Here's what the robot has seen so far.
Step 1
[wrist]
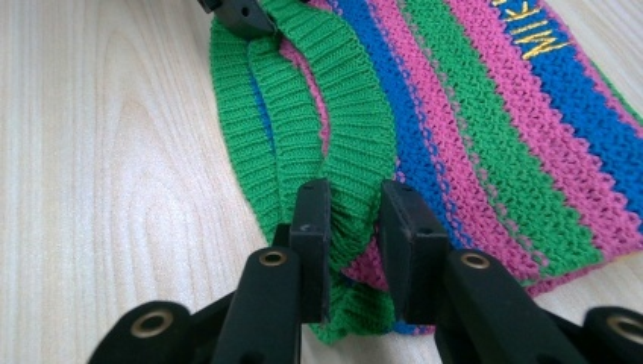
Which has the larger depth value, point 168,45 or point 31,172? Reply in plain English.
Out of point 168,45 and point 31,172, the one further from the camera is point 168,45.
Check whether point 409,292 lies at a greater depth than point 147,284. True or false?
False
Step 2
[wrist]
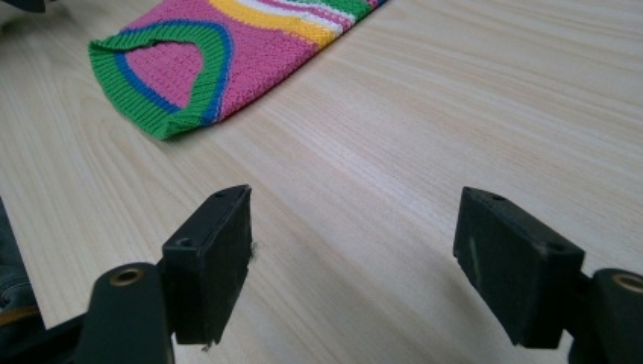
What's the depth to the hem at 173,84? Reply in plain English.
Along the camera's viewing axis, the hem at 173,84 is 20.9 centimetres out.
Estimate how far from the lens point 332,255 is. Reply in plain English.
Point 332,255 has a depth from the camera of 12.9 centimetres.
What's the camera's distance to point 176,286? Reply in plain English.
The camera is separated from point 176,286 by 6.5 centimetres.
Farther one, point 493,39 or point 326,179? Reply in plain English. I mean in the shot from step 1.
Between point 493,39 and point 326,179, the one lying at greater depth is point 493,39.
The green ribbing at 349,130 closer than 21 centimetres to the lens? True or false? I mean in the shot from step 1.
True
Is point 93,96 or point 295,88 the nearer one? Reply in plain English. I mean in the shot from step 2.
Depth-wise, of point 93,96 and point 295,88, the nearer is point 295,88.
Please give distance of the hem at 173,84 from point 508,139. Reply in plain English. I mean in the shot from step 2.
The distance of the hem at 173,84 from point 508,139 is about 19.2 centimetres.
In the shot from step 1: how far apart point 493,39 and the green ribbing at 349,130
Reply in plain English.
The green ribbing at 349,130 lies at a distance from point 493,39 of about 7.2 centimetres.
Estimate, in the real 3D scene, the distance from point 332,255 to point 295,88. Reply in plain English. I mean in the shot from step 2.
Point 332,255 and point 295,88 are 10.0 centimetres apart.
